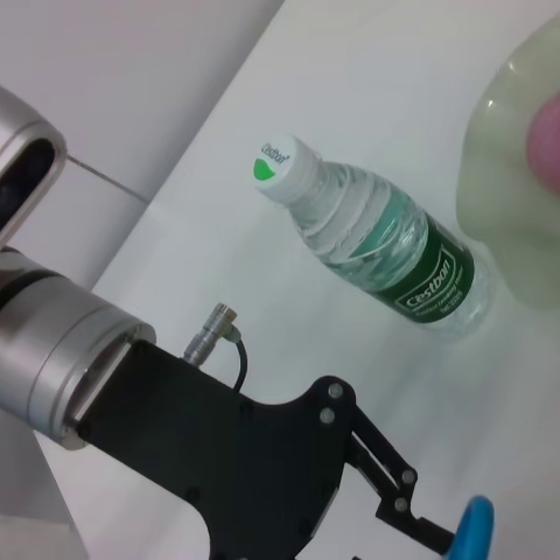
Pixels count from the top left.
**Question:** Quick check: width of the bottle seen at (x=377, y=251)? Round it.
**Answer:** 6 cm

